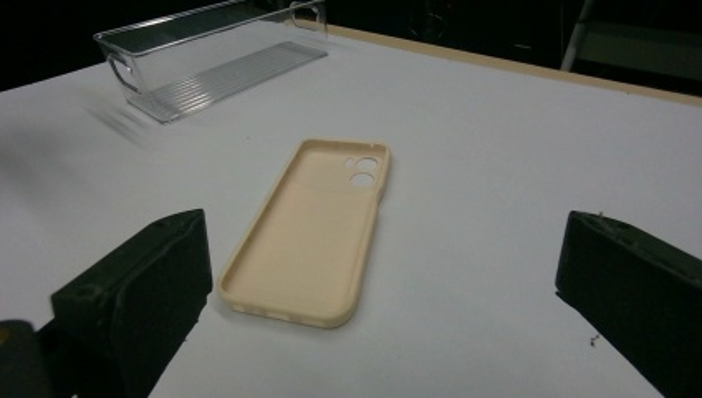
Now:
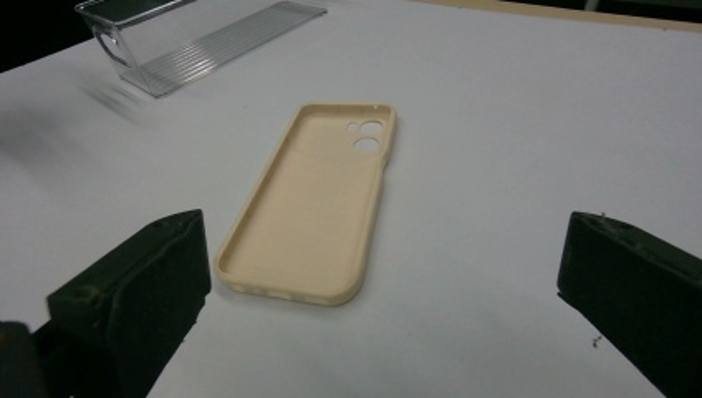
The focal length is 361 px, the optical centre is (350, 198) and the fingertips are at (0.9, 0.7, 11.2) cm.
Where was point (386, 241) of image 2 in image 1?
[380, 269]
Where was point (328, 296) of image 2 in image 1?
[325, 318]
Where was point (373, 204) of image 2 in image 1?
[368, 234]
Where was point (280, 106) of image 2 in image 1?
[282, 139]
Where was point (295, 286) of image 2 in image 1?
[293, 307]
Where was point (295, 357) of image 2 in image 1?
[291, 375]
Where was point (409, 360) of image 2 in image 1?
[400, 381]
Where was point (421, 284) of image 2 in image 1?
[412, 310]
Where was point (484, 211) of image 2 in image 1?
[471, 244]
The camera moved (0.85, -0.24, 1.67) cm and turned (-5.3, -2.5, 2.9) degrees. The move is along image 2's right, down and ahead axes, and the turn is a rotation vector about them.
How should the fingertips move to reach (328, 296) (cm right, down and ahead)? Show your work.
Same point in image 1: (325, 318)
Lens distortion: small
With the camera's turn undone = (325, 318) rotated by (5.3, 2.5, -2.9) degrees = (346, 282)
Shift in x = 346 - 328 = 18 px
Pixels from centre = 346 - 350 = -4 px
Depth = (focal length * move right - pixels from centre * move ahead) / shift = (361 * 0.85 - (-4) * 1.67) / 18 = (306.85 - (-6.68)) / 18 = 313.53 / 18 = 17.4 cm
Right of the camera = (x - centre x) * depth / focal length = (328 - 350) * 17.4 / 361 = -1.1 cm
Down from the camera = (y - centre y) * depth / focal length = (296 - 198) * 17.4 / 361 = 4.7 cm
Offset = (right, down, depth) - fingertips = (-1.1, 4.7, 17.4) - (0.9, 0.7, 11.2) = (-2.0, 4.0, 6.2) cm
If I closed now, would that point be between the fingertips? no
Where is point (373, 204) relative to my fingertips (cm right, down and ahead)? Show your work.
Same point in image 1: (368, 234)
Lens distortion: small
With the camera's turn undone = (368, 234) rotated by (5.3, 2.5, -2.9) degrees = (385, 199)
Shift in x = 385 - 373 = 12 px
Pixels from centre = 385 - 350 = 35 px
Depth = (focal length * move right - pixels from centre * move ahead) / shift = (361 * 0.85 - 35 * 1.67) / 12 = (306.85 - 58.45) / 12 = 248.4 / 12 = 20.7 cm
Right of the camera = (x - centre x) * depth / focal length = (373 - 350) * 20.7 / 361 = 1.3 cm
Down from the camera = (y - centre y) * depth / focal length = (204 - 198) * 20.7 / 361 = 0.3 cm
Offset = (right, down, depth) - fingertips = (1.3, 0.3, 20.7) - (0.9, 0.7, 11.2) = (0.4, -0.4, 9.5) cm
If I closed now, would that point be between the fingertips? no
